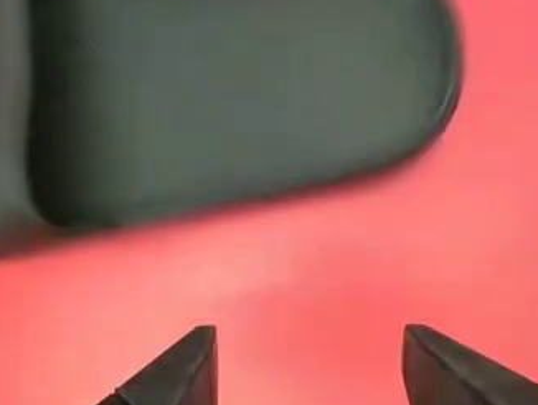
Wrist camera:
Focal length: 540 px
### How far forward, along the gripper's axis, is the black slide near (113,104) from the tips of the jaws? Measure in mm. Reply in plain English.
The remaining forward travel before the fingers are even with the black slide near (113,104) is 99mm.

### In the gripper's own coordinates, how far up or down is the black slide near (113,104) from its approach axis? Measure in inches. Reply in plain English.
The up/down move of the end effector in its own frame that lines it up with the black slide near (113,104) is 1.5in up.

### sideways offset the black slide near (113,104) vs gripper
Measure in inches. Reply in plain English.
The left/right gap between the gripper fingers and the black slide near (113,104) measures 2.5in to the left.

